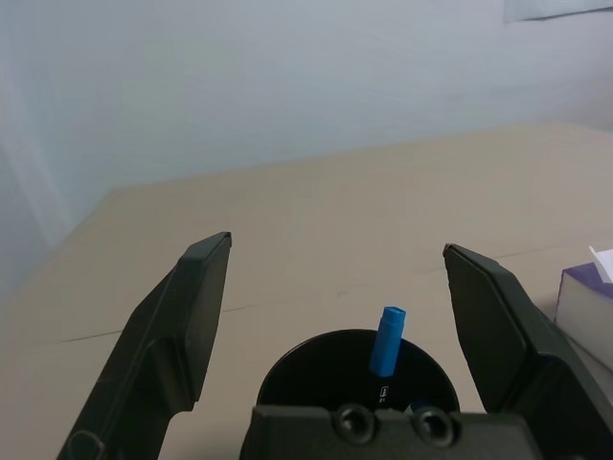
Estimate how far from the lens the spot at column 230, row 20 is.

85.7 centimetres

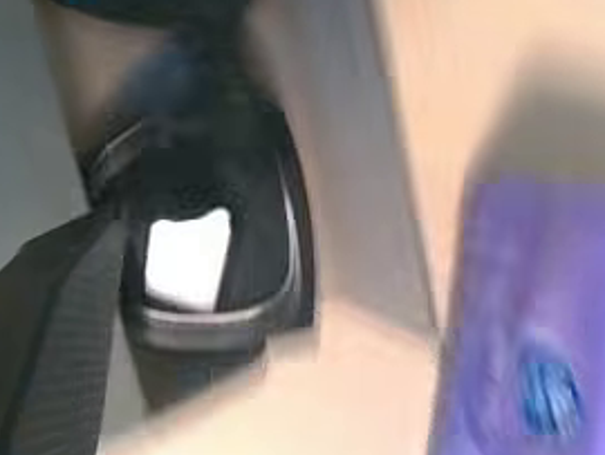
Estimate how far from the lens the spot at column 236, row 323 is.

19.6 centimetres

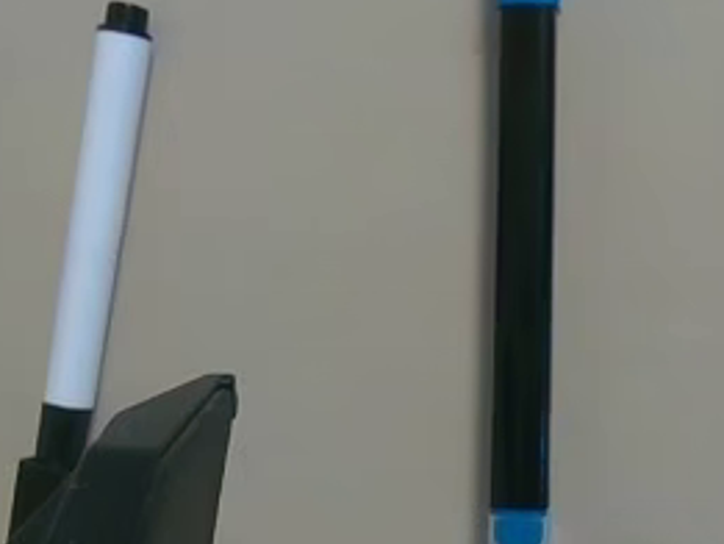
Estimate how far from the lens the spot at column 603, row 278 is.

19.7 centimetres

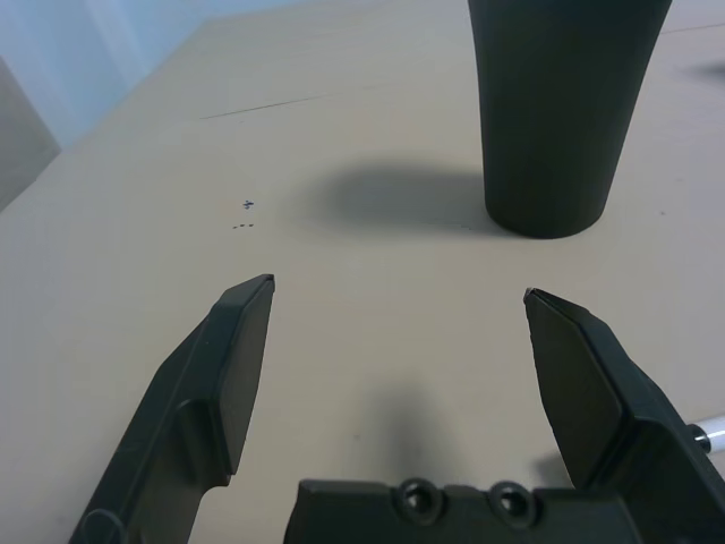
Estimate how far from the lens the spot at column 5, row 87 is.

59.9 centimetres

